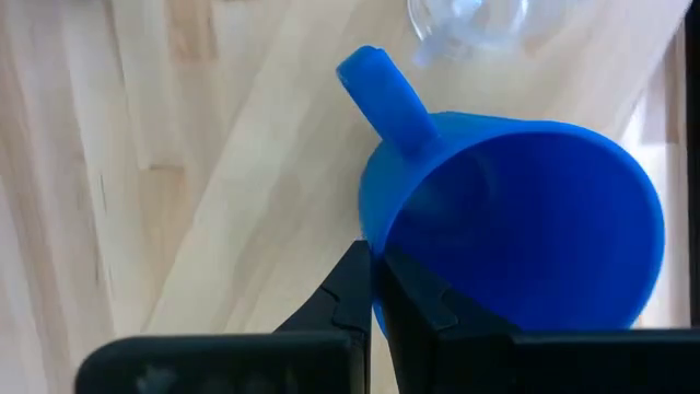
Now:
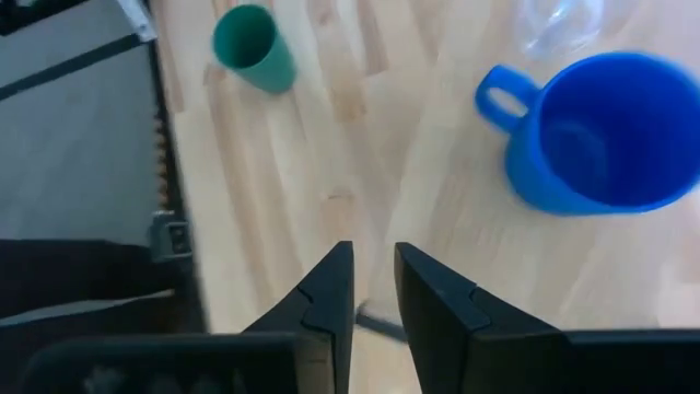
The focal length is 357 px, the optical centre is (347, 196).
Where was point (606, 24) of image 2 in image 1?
[530, 29]
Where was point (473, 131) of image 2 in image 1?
[318, 150]
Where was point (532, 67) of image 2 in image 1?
[421, 68]
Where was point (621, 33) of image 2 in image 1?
[545, 48]
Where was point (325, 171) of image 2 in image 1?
[148, 129]
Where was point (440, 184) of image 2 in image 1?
[257, 220]
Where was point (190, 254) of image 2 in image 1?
out of view
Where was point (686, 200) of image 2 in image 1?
hidden
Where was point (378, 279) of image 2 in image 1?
hidden
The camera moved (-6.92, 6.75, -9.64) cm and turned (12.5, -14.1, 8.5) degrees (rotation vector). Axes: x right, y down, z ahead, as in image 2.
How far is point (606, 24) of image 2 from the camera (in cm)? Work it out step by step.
Match in image 1: (530, 29)
Lens distortion: small
With the camera's turn undone = (530, 29) rotated by (-12.5, 14.1, -8.5) degrees = (610, 65)
Shift in y = 65 − 24 = 41 px
Pixels from centre = 65 − 196 = -131 px
Depth = (focal length × move down − pixels from centre × move ahead) ÷ shift = (357 × 6.75 − (-131) × (-9.64)) ÷ 41 = (2409.75 − 1262.84) ÷ 41 = 1146.91 ÷ 41 = 28.0 cm
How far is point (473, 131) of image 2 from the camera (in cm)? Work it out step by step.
Match in image 1: (318, 150)
Lens distortion: small
With the camera's turn undone = (318, 150) rotated by (-12.5, 14.1, -8.5) degrees = (406, 226)
Shift in y = 226 − 131 = 95 px
Pixels from centre = 226 − 196 = 30 px
Depth = (focal length × move down − pixels from centre × move ahead) ÷ shift = (357 × 6.75 − 30 × (-9.64)) ÷ 95 = (2409.75 − (-289.2)) ÷ 95 = 2698.95 ÷ 95 = 28.4 cm
